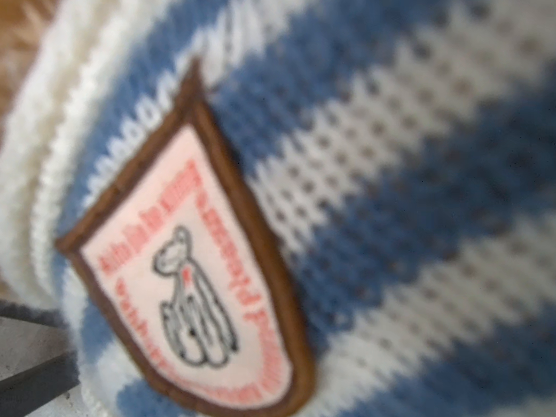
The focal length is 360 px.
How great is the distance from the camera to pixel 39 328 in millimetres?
166

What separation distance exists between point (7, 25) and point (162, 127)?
0.030 metres

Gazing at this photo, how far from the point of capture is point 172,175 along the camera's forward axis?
5.2cm

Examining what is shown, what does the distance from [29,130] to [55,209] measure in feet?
0.041

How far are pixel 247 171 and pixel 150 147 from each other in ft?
0.046

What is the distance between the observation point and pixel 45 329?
165mm

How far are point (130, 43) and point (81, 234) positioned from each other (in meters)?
0.029

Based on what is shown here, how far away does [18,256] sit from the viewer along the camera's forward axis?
0.227 feet

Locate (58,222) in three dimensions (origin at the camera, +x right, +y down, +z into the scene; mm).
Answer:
(-38, 2, 62)

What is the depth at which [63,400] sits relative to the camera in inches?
5.95

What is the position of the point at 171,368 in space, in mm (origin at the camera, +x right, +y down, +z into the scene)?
(-18, 26, 60)

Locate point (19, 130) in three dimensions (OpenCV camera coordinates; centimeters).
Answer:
(-4.0, -1.1, 5.8)

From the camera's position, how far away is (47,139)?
58mm

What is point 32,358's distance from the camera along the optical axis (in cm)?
16.1

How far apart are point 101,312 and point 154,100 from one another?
0.037 metres

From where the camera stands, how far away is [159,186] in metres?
0.053

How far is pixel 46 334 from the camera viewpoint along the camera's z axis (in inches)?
6.45

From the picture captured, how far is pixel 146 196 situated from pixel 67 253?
2.1 centimetres
